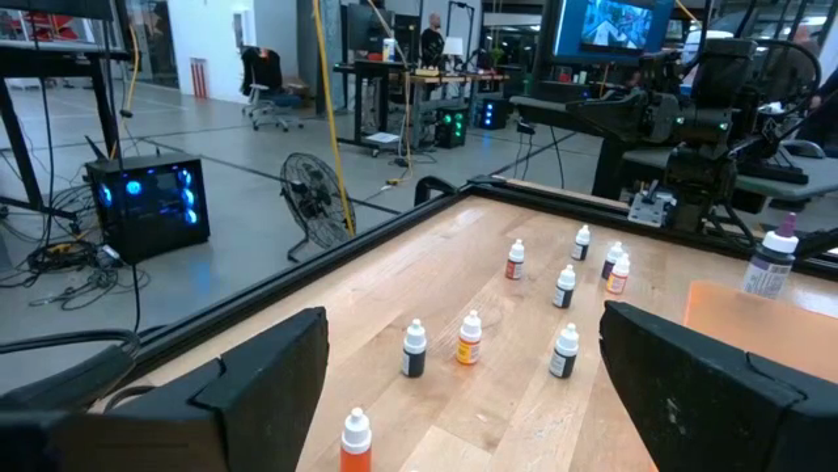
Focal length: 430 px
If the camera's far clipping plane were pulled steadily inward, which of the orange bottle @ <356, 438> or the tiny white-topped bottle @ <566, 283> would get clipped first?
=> The tiny white-topped bottle.
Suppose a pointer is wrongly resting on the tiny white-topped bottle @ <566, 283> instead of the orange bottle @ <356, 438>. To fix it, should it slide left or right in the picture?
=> Left.
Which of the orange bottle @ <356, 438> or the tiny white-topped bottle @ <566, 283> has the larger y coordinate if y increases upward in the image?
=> The tiny white-topped bottle.
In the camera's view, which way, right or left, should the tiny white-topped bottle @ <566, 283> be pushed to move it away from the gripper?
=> Right.
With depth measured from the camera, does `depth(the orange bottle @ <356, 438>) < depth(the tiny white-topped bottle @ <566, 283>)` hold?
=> Yes.
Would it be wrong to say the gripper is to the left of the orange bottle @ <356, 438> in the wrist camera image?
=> Yes.
